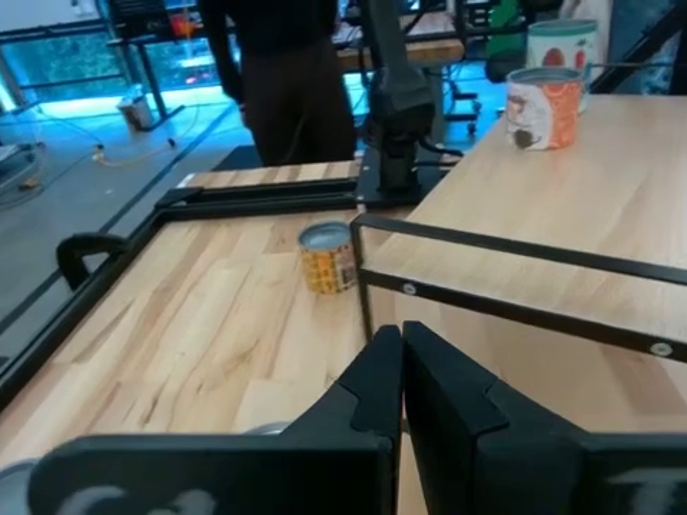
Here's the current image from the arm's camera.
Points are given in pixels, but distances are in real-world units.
Q: Report the point-to-point distance between pixel (259, 412) and pixel (153, 166). A rough figure will do.
A: 320 centimetres or so.
Q: Report the point-to-point distance between pixel (161, 374) and pixel (483, 87). A rough figure will do.
A: 305 centimetres or so.
Q: Report the point-to-point distance between pixel (573, 314) and pixel (62, 259). A rough figure will do.
A: 62 centimetres or so.
Q: Pixel (259, 412) vs pixel (153, 166): is the first one nearer the camera?
A: Yes
